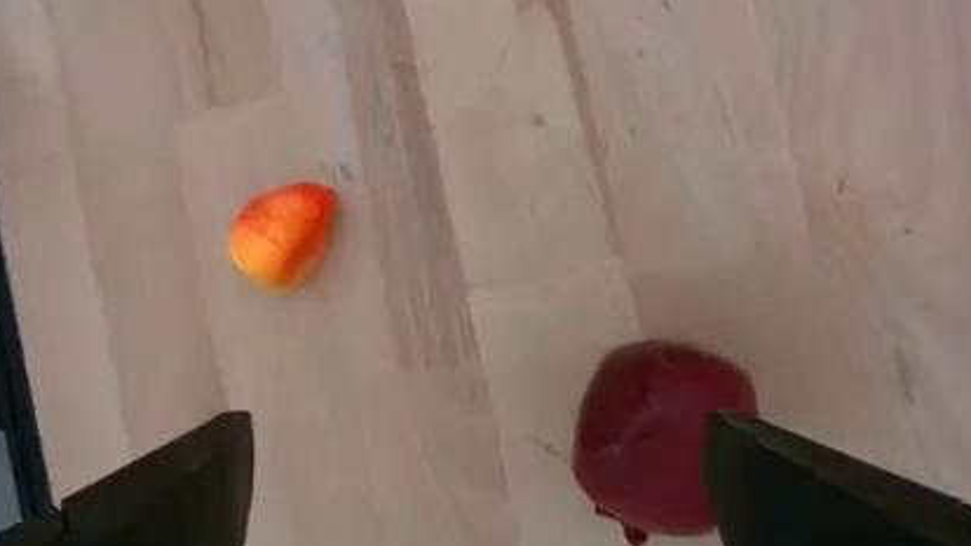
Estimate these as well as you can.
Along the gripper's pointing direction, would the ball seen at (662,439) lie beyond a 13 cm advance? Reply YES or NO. NO
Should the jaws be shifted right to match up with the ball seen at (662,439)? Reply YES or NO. YES
